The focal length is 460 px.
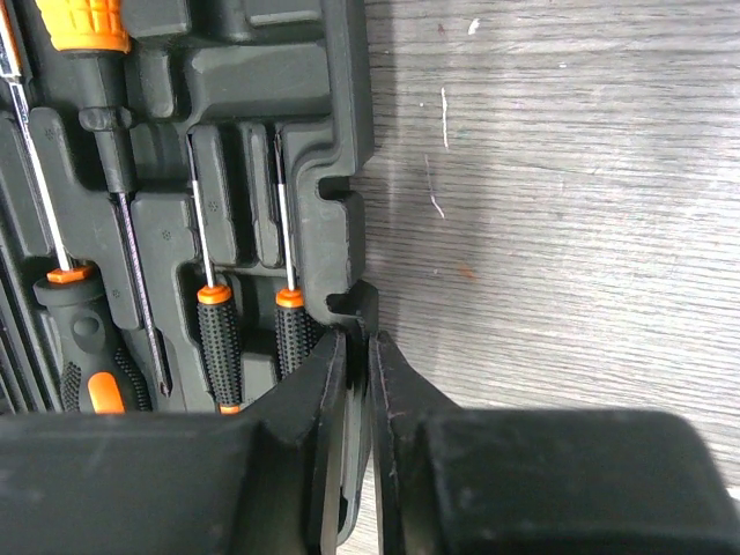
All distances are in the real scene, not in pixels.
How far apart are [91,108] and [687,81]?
16.3cm

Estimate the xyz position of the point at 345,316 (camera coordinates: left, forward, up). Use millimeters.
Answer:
(6, 136, -10)

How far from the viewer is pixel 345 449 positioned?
145mm

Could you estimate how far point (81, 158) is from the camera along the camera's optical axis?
143 mm

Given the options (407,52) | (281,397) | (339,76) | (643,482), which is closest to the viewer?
(643,482)

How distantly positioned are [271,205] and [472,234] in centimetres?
6.3

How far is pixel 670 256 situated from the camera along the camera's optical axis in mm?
130

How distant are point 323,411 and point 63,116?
12.8cm

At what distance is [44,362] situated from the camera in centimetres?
18.1

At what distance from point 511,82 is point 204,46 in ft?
0.288

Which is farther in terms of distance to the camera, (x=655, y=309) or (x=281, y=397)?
(x=655, y=309)

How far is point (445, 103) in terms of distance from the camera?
133 mm

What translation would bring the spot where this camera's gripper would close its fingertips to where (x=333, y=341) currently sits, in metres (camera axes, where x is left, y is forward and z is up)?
(0.006, -0.024, 0.002)

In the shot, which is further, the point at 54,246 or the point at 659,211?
the point at 54,246

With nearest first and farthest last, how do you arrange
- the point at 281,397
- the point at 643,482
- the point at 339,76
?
1. the point at 643,482
2. the point at 281,397
3. the point at 339,76

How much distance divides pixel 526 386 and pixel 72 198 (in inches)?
6.48

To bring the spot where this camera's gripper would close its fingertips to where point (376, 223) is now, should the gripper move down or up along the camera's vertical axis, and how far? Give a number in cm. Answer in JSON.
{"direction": "up", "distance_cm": 3.8}

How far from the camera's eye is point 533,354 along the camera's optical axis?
153mm

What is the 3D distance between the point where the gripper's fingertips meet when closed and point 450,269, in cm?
3.8

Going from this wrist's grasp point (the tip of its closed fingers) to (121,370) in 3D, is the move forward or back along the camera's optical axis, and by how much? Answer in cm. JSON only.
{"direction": "forward", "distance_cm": 2.5}

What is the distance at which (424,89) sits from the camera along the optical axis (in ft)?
0.438

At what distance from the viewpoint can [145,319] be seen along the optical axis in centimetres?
15.9

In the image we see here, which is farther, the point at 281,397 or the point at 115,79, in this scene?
the point at 115,79

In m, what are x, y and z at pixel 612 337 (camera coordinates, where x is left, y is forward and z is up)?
(-0.079, 0.144, -0.017)

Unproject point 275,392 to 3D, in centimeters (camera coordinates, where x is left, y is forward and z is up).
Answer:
(1.7, 9.0, -2.2)

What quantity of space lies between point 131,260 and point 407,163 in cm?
9.5

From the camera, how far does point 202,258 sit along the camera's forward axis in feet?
0.478
